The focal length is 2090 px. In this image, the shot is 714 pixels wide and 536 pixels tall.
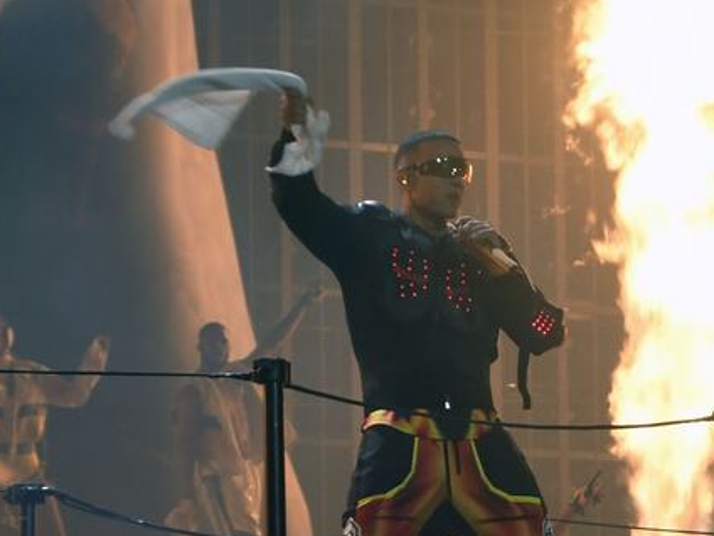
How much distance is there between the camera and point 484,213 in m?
15.7

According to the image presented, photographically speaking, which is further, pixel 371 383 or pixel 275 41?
pixel 275 41

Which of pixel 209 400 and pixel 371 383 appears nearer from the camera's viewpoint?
pixel 371 383

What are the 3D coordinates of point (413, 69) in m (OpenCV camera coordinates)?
(0.42, -1.46, 15.48)

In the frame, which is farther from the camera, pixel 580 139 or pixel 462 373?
pixel 580 139

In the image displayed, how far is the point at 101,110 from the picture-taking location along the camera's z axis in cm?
1397

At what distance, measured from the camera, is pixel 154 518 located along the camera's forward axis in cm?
1375

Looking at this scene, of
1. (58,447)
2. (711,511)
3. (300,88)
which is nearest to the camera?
(300,88)

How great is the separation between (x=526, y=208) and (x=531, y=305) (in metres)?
8.39

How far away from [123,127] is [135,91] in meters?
7.15

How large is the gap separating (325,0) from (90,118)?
2193 mm

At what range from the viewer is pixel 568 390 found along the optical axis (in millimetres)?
15887

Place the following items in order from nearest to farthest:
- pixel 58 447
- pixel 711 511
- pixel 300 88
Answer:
pixel 300 88 < pixel 58 447 < pixel 711 511

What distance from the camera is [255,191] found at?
48.6ft

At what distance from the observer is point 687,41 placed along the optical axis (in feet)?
53.1

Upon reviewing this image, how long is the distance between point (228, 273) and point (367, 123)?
168 centimetres

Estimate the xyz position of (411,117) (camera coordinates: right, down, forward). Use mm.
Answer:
(402, -1110, 15409)

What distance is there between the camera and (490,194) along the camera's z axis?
15699mm

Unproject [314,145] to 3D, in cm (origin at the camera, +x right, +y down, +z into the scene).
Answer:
(-15, -41, 708)

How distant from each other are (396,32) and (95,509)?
25.9 feet

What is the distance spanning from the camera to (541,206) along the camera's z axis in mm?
15915

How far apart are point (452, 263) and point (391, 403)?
57 centimetres

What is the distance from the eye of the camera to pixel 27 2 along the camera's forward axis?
44.2 feet
